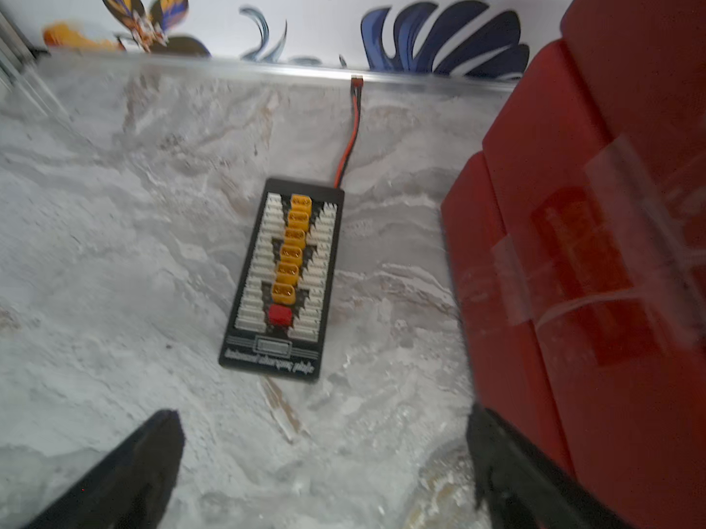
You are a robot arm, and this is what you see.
Question: What lateral offset separates the black charging board at (286, 276) from the gripper's fingertips?
Answer: 2.9 centimeters to the left

Question: Is the black charging board at (286, 276) still farther away than 8 centimeters along the line the tool tip is pointing? True or false?
Answer: true

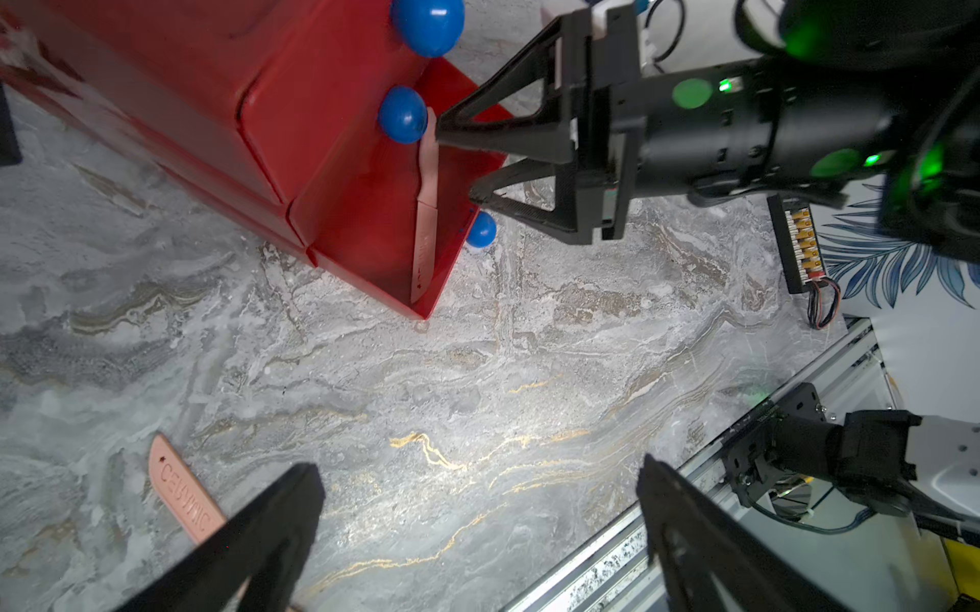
Question: What lateral offset separates the pulled-out bottom drawer at (365, 237) from the gripper's fingertips?
Answer: 10.2 centimeters to the left

Question: Is the pulled-out bottom drawer at (365, 237) still farther away than 50 centimeters along the line the tool tip is pointing? True or false?
Answer: false

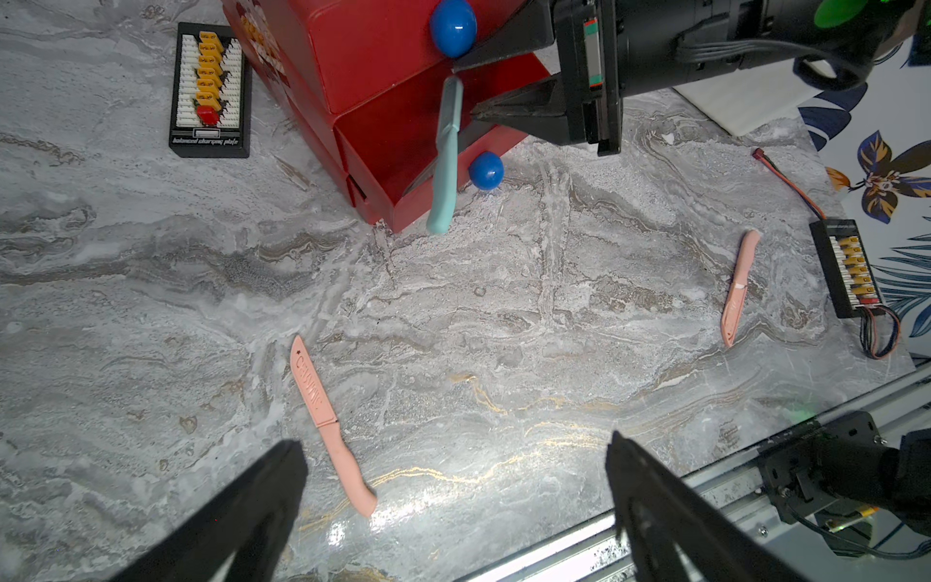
Question: What lateral offset separates the salmon pink knife at (330, 428) from the gripper's fingertips?
Answer: 12.3 centimeters to the left

Question: Is the salmon pink knife at (330, 428) still farther away than 7 centimeters along the line the tool tip is pointing? True or false?
Answer: true

